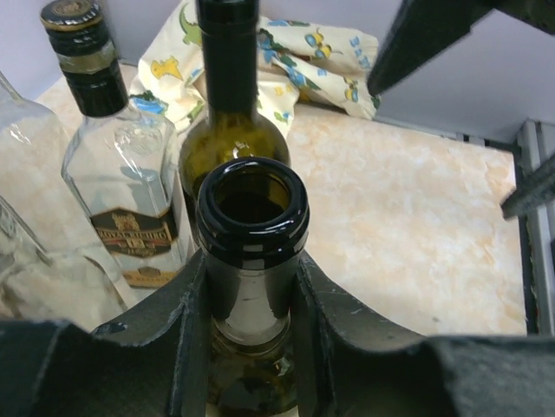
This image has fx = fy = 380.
The camera sees pixel (160, 163) at a depth of 0.24 meters.
Between pixel (331, 337) and pixel (36, 199), the one that comes first in depth is pixel (331, 337).
Pixel (215, 276) sits 0.11 meters from the camera.
From the lens, pixel (471, 236) is about 0.45 meters away.
From pixel (329, 176) to pixel (379, 43) it is 0.22 meters.
The estimated depth of pixel (329, 176) from the camera is 0.49 meters.
In camera coordinates, pixel (379, 43) has a depth of 0.55 meters.
The 3D distance between pixel (331, 337) and pixel (160, 163) comes to 0.20 meters.
